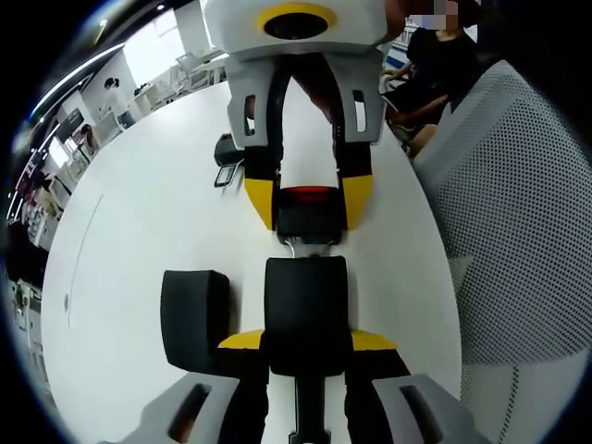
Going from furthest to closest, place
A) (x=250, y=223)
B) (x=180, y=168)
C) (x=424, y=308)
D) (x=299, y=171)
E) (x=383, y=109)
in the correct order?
1. (x=180, y=168)
2. (x=299, y=171)
3. (x=250, y=223)
4. (x=424, y=308)
5. (x=383, y=109)

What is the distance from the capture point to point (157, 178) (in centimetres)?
22.0

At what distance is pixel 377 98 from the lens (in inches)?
3.63

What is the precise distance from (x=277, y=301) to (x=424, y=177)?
212 millimetres

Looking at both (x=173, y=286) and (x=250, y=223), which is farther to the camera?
(x=250, y=223)

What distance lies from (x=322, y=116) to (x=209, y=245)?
235 mm

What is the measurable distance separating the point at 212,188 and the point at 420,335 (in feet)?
0.791

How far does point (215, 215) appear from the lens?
0.580ft

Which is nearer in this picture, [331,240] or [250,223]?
[331,240]

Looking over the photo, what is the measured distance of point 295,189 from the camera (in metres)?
0.148

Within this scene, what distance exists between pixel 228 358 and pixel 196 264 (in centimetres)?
10.8

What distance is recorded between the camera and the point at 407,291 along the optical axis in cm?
13.3

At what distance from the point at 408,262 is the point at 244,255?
0.134 m

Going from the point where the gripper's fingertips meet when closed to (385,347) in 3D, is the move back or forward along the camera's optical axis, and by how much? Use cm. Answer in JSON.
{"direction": "back", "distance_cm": 3.6}

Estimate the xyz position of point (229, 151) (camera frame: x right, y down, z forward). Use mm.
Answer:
(-85, -95, 192)

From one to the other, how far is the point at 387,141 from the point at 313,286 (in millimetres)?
209

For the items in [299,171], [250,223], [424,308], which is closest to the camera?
[424,308]

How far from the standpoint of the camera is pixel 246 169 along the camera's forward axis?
0.125 metres

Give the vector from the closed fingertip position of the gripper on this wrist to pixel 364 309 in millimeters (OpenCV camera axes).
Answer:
(39, -6, 15)

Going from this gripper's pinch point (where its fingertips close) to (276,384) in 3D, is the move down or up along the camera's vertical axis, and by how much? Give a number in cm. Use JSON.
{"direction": "down", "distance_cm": 4.5}

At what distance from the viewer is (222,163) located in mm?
197

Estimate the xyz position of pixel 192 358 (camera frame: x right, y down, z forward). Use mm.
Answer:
(-75, 81, 96)

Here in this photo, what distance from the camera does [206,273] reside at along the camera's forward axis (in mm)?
117

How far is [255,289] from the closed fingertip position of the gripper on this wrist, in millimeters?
53

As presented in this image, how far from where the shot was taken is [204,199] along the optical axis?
0.616 ft

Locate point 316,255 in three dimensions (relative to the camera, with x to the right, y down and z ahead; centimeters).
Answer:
(0.8, 1.5, 15.0)

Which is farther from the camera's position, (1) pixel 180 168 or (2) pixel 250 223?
(1) pixel 180 168
